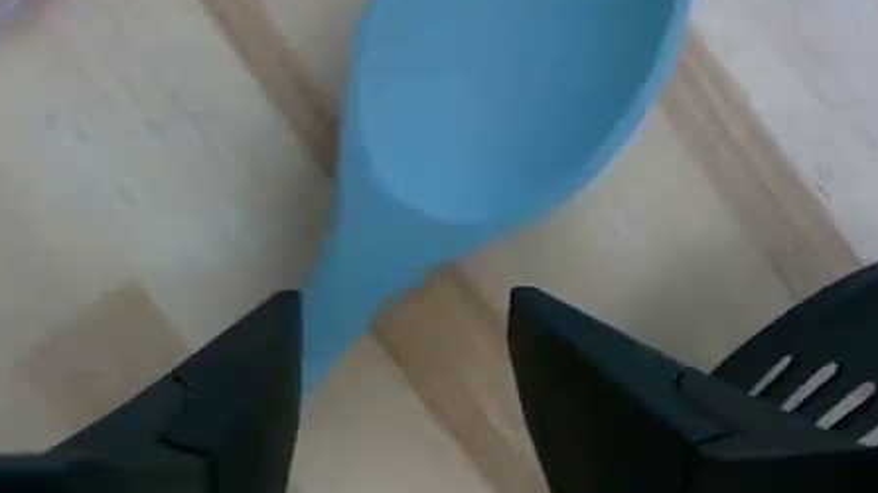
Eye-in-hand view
Q: Operator question: is the black slotted turner at x=855, y=375 on the right of the gripper? Return JSON.
A: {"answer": true}
Q: I want to point straight at the black slotted turner at x=855, y=375. In my camera view, up or down? Return JSON.
A: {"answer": "down"}
